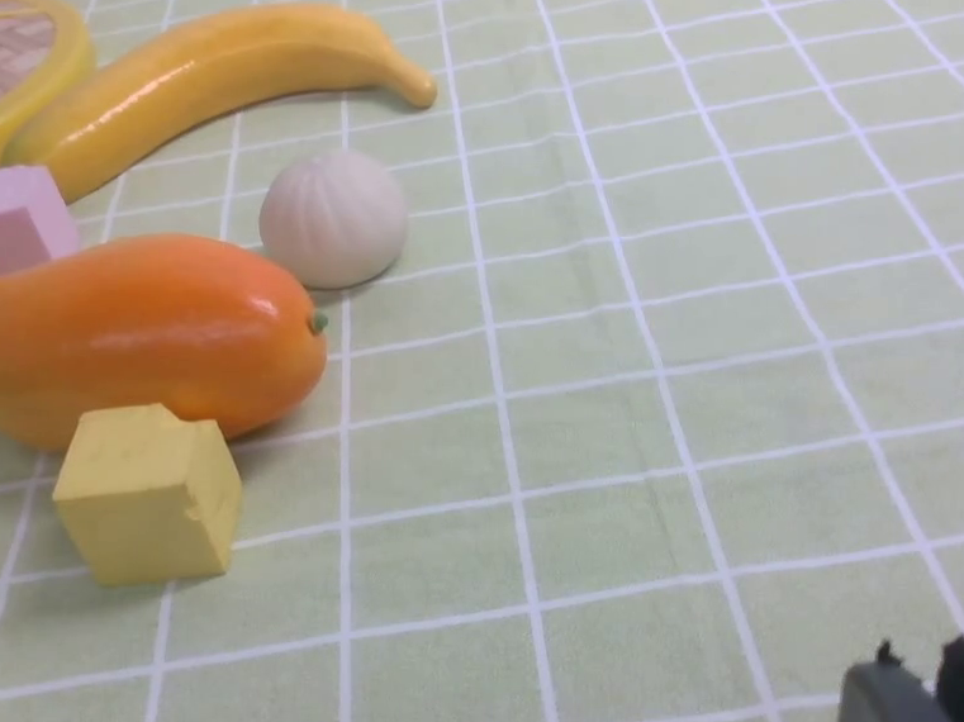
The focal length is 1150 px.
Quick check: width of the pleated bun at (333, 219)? 5.3 cm
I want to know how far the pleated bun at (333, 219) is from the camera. 39.0 cm
